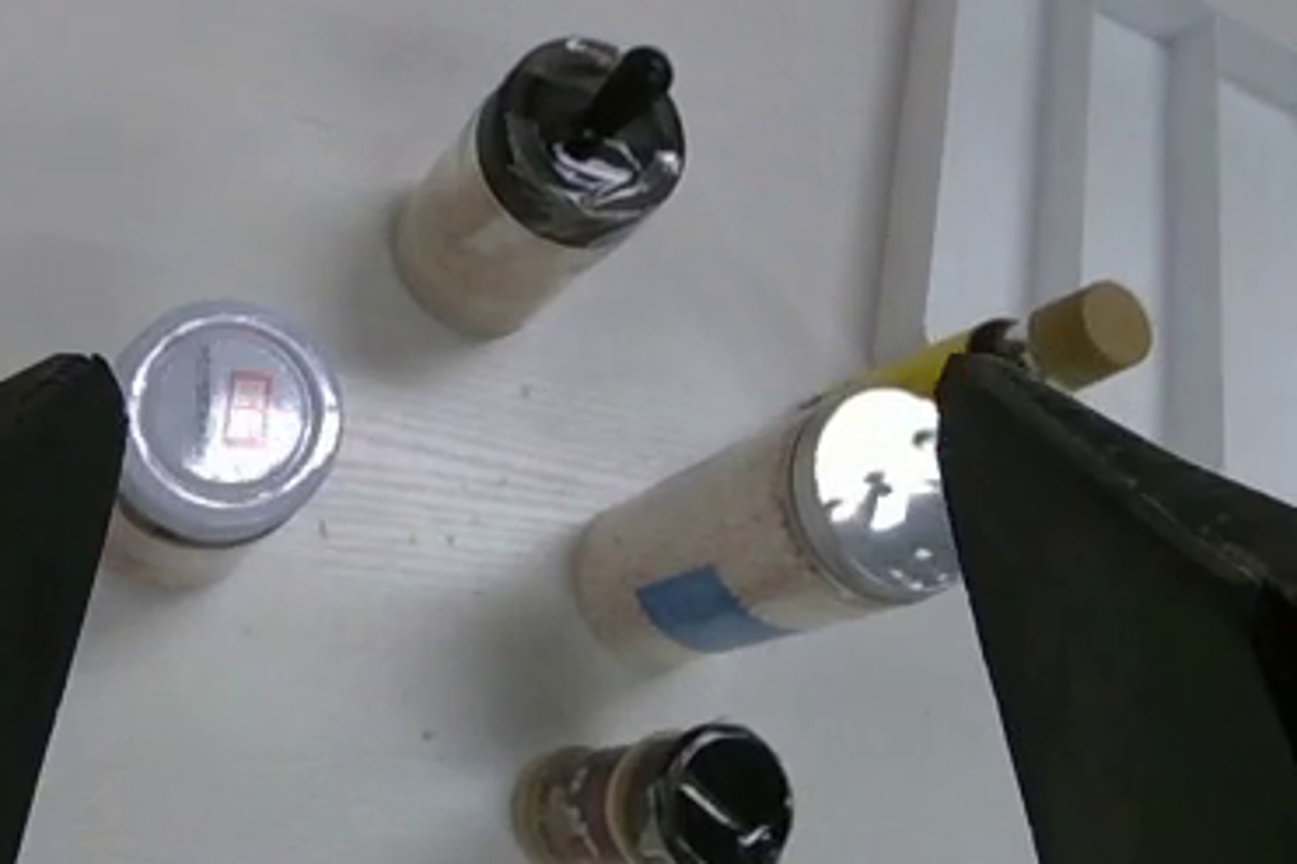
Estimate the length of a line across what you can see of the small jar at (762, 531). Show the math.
Actual span ≈ 5.4 cm
Edge pixels: (741, 444), (788, 631)
Span in pixels = √((788 − 741)² + (631 − 444)²) = 193 px
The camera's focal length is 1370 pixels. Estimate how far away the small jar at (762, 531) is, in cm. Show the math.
Depth = focal length × actual span ÷ span in pixels = 1370 × 5.4 ÷ 193 = 38.3 cm
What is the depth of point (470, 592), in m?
0.457
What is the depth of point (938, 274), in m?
0.595
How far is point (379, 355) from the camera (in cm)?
47.5
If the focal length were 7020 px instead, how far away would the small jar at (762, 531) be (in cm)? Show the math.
Depth = focal length × actual span ÷ span in pixels = 7020 × 5.4 ÷ 193 = 196.4 cm
